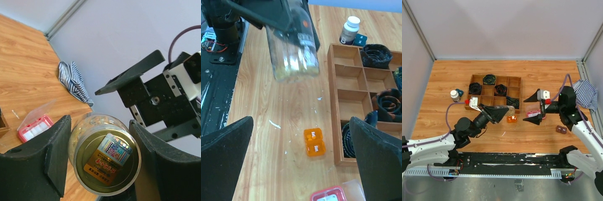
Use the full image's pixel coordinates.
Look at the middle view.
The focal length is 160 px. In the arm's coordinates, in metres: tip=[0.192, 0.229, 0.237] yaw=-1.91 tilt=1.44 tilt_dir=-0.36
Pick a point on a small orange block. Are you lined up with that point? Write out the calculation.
Small orange block: pixel (315, 141)
Going straight down, the gripper lands at: (288, 167)
Error right in the picture ≈ 0.054 m
Error up in the picture ≈ 0.050 m
Picture right, in the arm's axes = (cos(yaw), sin(yaw)) = (cos(-1.91), sin(-1.91)) = (-0.333, -0.943)
Picture up, in the arm's axes = (-sin(yaw), cos(yaw)) = (0.943, -0.333)
Move = error right * picture right + error up * picture up = 0.054 * (-0.333, -0.943) + 0.050 * (0.943, -0.333) = (0.029, -0.068) m
Goal = tip + move = (0.192, 0.229) + (0.029, -0.068) = (0.221, 0.161) m
Distance to move = sqrt(0.029^2 + (-0.068)^2) = 0.074 m
Lined up (within 0.02 m)? 0.074 >= 0.02, so no
